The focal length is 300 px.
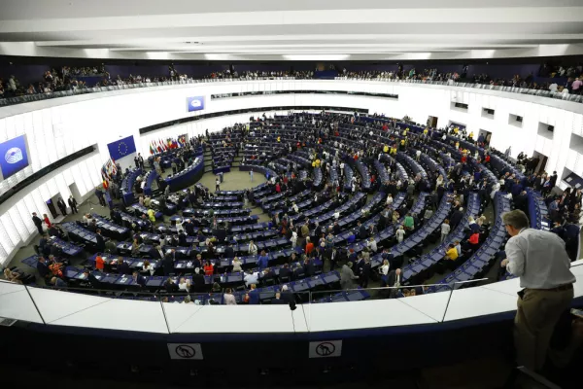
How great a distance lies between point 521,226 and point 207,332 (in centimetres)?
318

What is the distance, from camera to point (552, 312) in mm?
2480

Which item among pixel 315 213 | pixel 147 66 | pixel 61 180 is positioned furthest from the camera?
pixel 147 66

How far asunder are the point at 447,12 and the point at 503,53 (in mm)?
17918

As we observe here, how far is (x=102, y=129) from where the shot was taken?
1991 centimetres

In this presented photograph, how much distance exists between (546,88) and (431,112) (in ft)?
33.2

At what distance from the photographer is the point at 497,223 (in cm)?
1057

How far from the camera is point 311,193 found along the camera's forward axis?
16.6 m

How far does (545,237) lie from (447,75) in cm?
2976

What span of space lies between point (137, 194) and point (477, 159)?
20564 mm

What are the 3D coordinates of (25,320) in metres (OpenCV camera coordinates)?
(-2.73, 1.29, 3.08)

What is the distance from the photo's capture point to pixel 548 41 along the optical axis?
43.5 ft

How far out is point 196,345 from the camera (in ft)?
9.65

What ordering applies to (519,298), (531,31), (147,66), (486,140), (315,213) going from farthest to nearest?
(147,66)
(486,140)
(315,213)
(531,31)
(519,298)

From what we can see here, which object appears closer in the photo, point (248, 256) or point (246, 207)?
point (248, 256)

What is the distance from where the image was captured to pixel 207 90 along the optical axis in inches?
1156

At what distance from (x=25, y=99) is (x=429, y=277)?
18.6 m

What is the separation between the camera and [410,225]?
1146 centimetres

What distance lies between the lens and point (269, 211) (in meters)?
15.4

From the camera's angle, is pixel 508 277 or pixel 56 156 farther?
pixel 56 156

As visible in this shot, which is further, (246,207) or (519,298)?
(246,207)

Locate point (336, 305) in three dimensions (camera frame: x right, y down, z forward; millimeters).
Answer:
(498, 1226, 3301)

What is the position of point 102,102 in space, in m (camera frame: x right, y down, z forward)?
(-12.32, -5.99, 19.53)
